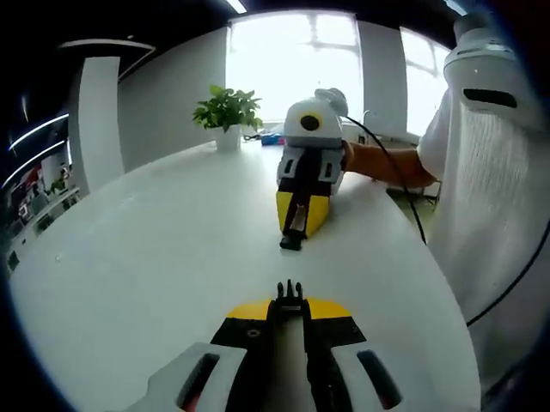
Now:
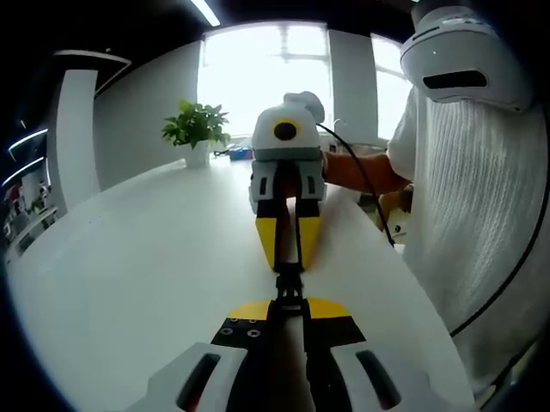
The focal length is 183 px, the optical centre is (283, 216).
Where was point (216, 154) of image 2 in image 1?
[246, 139]
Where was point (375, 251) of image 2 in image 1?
[408, 241]
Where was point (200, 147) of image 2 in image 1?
[232, 131]
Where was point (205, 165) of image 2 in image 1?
[236, 149]
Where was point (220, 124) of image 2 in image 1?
[252, 109]
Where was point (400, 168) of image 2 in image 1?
[429, 165]
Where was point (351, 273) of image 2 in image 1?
[388, 259]
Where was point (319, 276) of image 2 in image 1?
[361, 260]
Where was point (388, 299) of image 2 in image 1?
[419, 285]
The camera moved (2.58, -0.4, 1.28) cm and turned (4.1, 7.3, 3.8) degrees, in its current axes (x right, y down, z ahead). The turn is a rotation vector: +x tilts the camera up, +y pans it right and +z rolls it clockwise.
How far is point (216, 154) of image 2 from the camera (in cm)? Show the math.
Match in image 1: (246, 139)
Lens distortion: too large to triangulate
Depth ≈ 120.4 cm
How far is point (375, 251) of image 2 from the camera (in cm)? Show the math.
Match in image 1: (408, 241)
Lens distortion: too large to triangulate
Depth ≈ 18.6 cm
